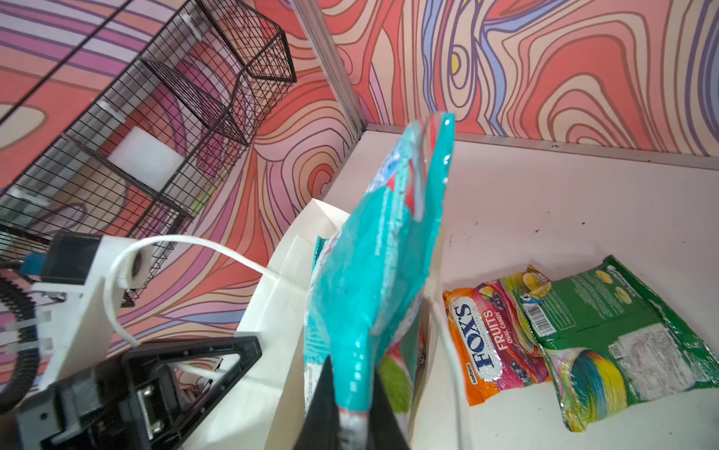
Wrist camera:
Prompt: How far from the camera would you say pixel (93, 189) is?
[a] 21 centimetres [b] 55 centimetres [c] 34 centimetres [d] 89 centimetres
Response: c

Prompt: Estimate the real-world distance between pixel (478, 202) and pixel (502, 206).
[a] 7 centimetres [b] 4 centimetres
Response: b

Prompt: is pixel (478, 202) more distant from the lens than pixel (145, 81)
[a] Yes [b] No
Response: a

